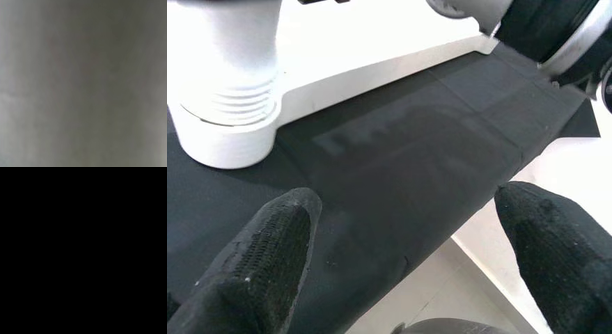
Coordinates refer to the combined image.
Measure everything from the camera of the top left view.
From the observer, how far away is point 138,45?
1.84 inches

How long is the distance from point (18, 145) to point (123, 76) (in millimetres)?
32

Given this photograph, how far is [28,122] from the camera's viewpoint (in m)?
0.055

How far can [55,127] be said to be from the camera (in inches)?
2.14

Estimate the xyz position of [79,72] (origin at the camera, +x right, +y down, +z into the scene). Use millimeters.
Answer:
(-1, -2, 48)

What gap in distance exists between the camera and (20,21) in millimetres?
44

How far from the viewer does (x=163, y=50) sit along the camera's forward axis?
0.160 ft

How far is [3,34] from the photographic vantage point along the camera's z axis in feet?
0.152

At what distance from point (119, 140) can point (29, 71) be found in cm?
2.7

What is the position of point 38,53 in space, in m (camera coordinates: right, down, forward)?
(-0.009, -0.006, 0.046)

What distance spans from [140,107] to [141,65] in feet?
0.034

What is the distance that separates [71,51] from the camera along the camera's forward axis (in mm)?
46

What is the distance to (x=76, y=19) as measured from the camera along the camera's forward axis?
0.043m

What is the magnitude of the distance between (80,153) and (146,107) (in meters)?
0.019

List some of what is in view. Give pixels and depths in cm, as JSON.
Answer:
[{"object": "leg", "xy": [91, 67], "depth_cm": 4.8}]
